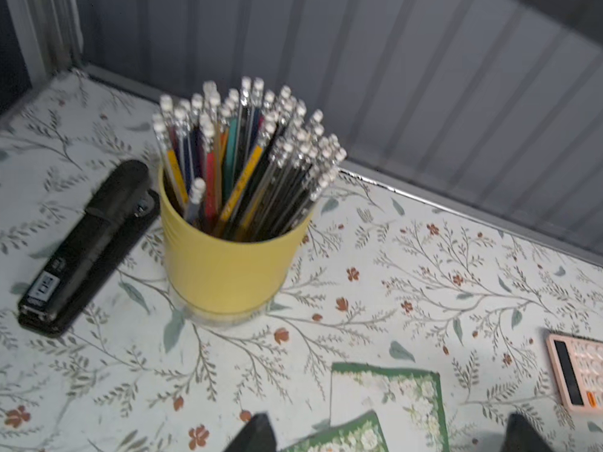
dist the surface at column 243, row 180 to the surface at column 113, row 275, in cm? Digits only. 18.2
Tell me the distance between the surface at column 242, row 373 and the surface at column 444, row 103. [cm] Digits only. 37.2
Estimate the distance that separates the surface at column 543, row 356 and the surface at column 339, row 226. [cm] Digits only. 30.2
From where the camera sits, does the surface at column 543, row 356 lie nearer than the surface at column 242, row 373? Nope.
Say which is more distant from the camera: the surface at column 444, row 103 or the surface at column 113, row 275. surface at column 444, row 103
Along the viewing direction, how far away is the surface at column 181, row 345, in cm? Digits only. 40.5
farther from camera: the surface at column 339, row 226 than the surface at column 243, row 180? Yep.
